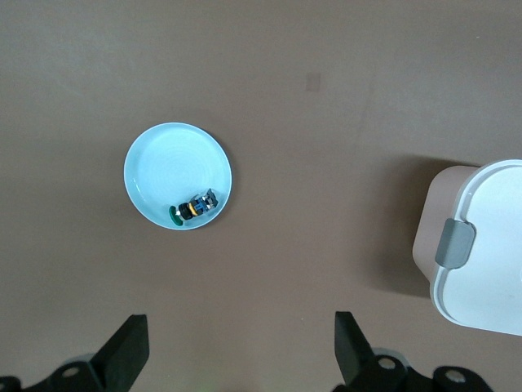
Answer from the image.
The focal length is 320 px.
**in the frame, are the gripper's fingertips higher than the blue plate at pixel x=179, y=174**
no

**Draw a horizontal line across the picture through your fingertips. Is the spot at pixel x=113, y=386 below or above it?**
below

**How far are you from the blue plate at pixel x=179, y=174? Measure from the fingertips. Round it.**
42 centimeters

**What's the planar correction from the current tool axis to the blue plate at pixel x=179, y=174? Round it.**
left by 14 centimeters, up by 7 centimeters

